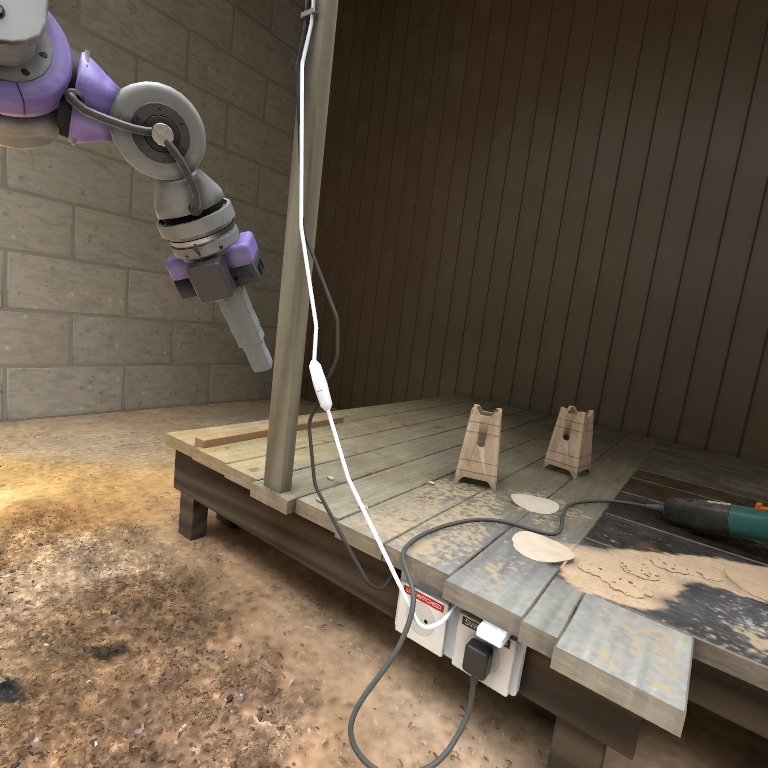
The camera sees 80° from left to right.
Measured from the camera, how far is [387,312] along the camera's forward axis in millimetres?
2586

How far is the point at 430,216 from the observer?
2391 millimetres

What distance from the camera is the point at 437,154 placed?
235.3 cm

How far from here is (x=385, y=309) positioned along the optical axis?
259.1 centimetres

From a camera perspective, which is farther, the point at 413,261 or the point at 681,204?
the point at 413,261

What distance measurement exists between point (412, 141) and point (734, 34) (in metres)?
1.367

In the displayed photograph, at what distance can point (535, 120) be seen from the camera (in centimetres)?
205.0

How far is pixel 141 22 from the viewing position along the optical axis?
195.2 centimetres

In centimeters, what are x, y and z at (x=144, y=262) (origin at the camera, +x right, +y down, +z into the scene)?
(-112.6, -57.1, 214.0)

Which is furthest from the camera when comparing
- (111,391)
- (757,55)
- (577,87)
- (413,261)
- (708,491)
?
(413,261)

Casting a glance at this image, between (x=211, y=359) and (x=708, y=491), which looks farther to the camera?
(x=211, y=359)

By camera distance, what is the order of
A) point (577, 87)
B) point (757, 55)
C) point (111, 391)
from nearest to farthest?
1. point (757, 55)
2. point (577, 87)
3. point (111, 391)

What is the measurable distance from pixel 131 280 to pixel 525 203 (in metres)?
1.853

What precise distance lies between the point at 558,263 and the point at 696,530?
1407 mm

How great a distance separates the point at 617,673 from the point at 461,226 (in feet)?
6.950

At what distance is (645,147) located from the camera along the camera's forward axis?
1.801m

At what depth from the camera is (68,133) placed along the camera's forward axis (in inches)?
13.43

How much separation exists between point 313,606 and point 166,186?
0.826 metres

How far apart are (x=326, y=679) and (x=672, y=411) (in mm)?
1650

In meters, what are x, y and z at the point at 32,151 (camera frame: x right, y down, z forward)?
(-1.344, -0.889, 1.741)

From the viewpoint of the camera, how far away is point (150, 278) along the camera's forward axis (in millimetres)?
2174

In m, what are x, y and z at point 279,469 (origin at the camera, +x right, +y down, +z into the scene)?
(-0.193, 0.158, 0.839)

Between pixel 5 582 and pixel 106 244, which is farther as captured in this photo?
pixel 106 244
